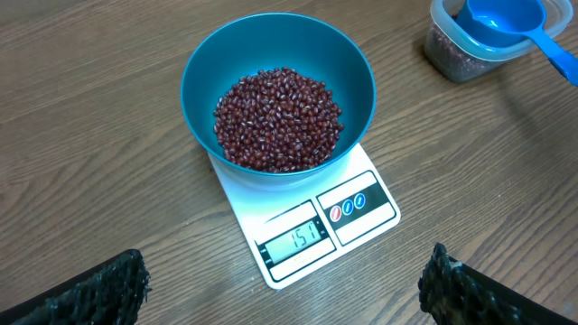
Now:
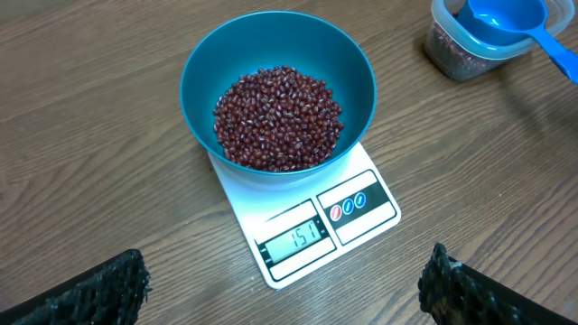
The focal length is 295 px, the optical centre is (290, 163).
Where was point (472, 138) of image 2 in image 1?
[472, 139]
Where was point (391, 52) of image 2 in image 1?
[390, 54]
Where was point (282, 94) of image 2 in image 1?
[282, 95]
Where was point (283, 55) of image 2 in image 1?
[282, 56]
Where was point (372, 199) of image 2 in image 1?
[372, 200]
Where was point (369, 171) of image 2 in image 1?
[369, 171]
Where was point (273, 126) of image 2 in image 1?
[273, 127]
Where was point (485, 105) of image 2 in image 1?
[484, 106]
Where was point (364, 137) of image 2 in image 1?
[364, 138]
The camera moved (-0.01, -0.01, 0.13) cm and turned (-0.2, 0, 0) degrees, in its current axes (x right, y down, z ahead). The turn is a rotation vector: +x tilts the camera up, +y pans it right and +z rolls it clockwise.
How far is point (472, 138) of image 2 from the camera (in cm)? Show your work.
Same point in image 1: (472, 139)
Lens distortion: small
Corrected for the turn = (472, 139) rotated by (0.2, 0, 0) degrees = (472, 138)
Shift in x = 472 − 472 = 0 px, too small to triangulate
Depth by eye ≈ 35.5 cm
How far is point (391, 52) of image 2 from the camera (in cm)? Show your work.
Same point in image 1: (390, 54)
Lens distortion: small
Corrected for the turn = (390, 54) rotated by (0.2, 0, 0) degrees = (390, 53)
Shift in x = 390 − 391 = -1 px, too small to triangulate
Depth by eye ≈ 40.1 cm
